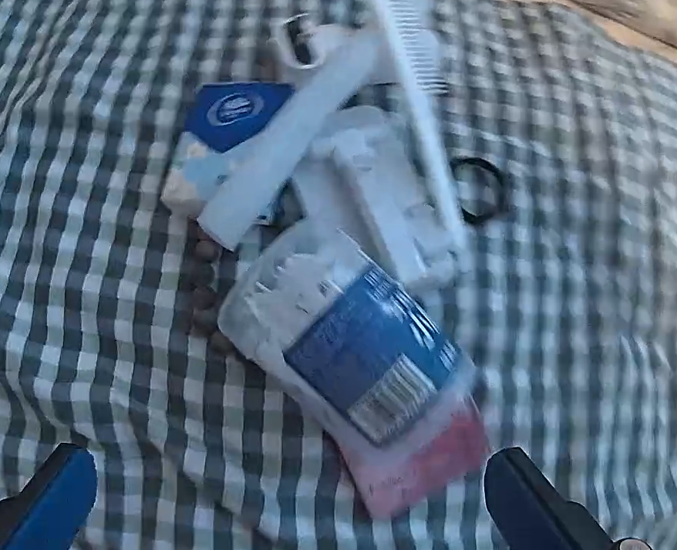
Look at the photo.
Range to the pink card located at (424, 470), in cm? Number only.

19.1

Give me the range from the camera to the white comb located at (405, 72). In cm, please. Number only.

23.0

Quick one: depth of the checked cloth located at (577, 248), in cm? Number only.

24.5

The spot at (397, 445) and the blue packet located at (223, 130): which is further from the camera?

blue packet located at (223, 130)

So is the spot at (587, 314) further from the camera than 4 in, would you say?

Yep.

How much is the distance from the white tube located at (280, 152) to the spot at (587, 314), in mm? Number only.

183

